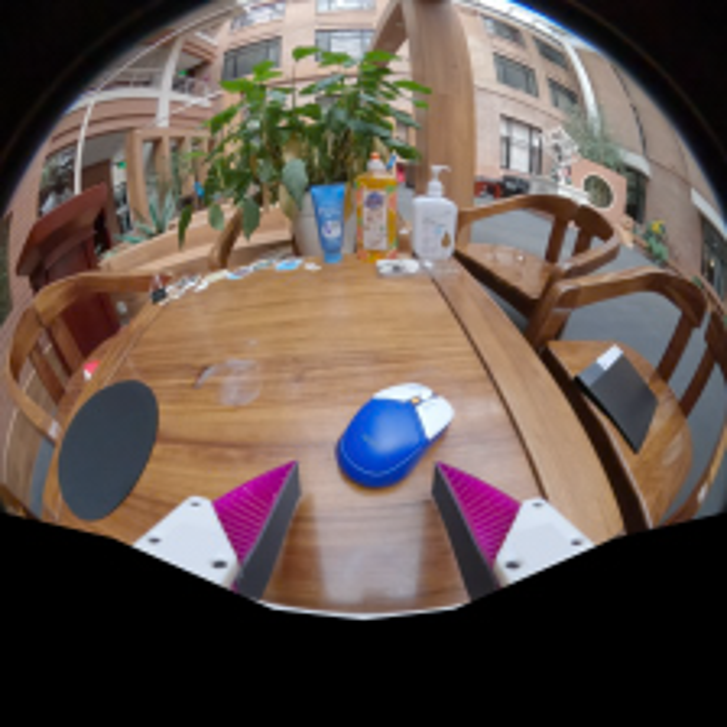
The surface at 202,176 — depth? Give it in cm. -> 452.3 centimetres
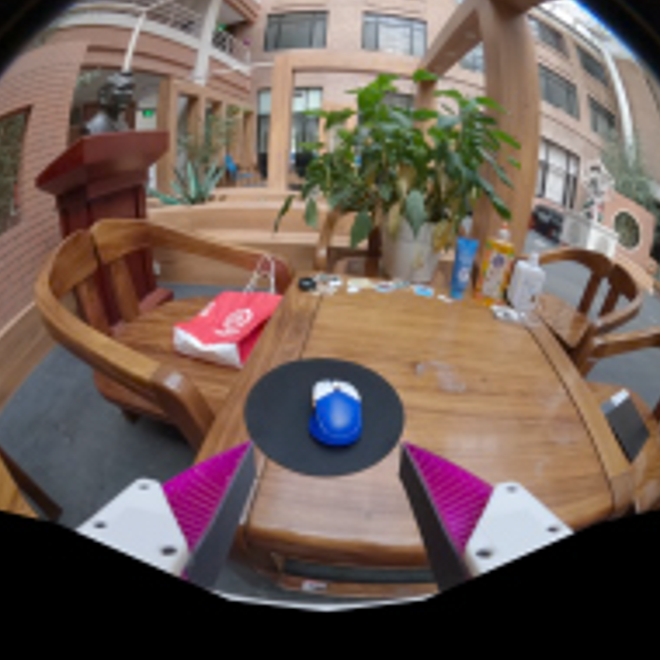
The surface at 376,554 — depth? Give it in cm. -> 24.1 centimetres
